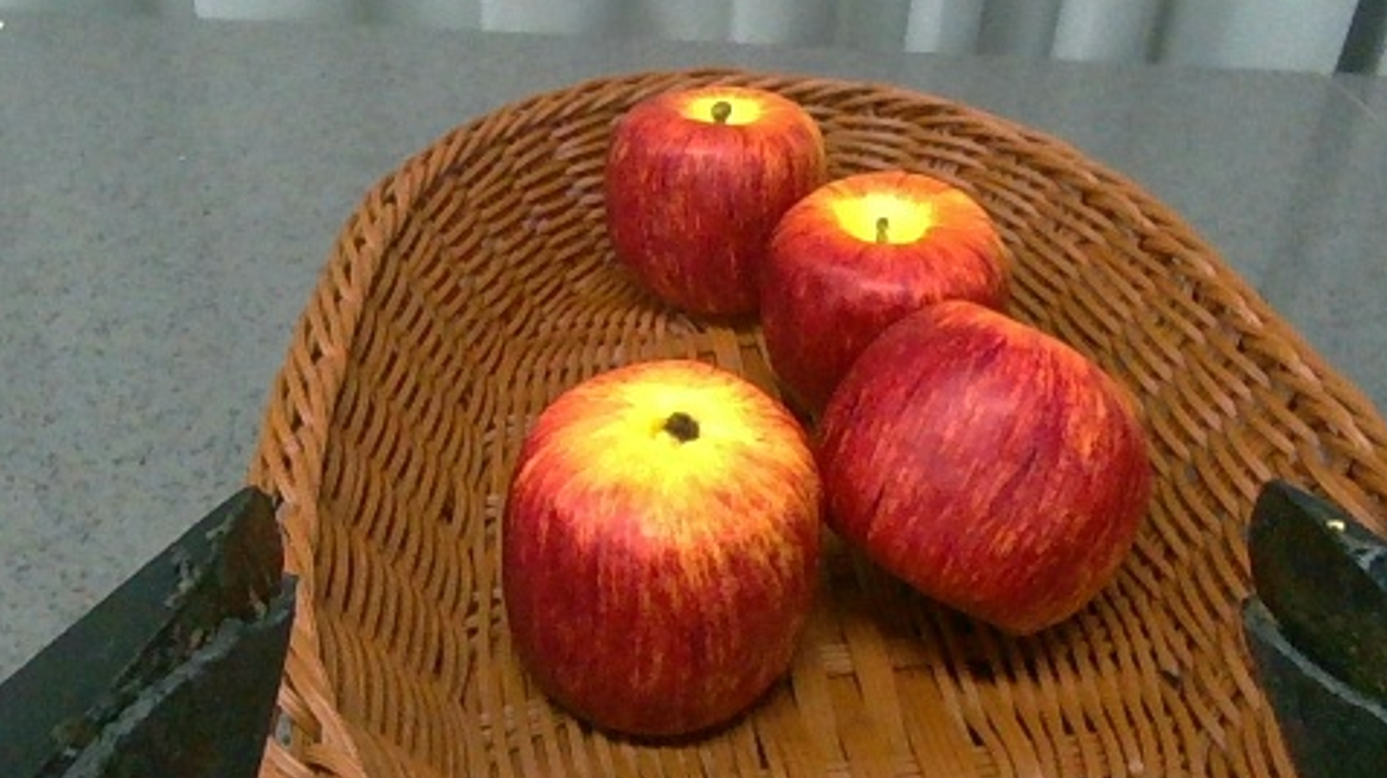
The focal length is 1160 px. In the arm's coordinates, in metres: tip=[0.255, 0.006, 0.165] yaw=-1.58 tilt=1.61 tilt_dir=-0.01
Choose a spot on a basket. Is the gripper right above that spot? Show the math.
Basket: at (410, 413)
Where the gripper would land: below the image
Offset right in the image ~ -0.063 m
Offset up in the image ~ 0.161 m
Image right, in the arm's axes = (cos(yaw), sin(yaw)) = (cos(-1.58), sin(-1.58)) = (-0.009, -1.000)
Image up, in the arm's axes = (-sin(yaw), cos(yaw)) = (1.000, -0.009)
Move = offset right * image right + offset up * image up = -0.063 * (-0.009, -1.000) + 0.161 * (1.000, -0.009) = (0.162, 0.062) m
Target = tip + move = (0.255, 0.006) + (0.162, 0.062) = (0.417, 0.068) m
Length of the move = sqrt(0.162**2 + 0.062**2) = 0.173 m
Lined up (within 0.02 m)? 0.173 >= 0.02, so no
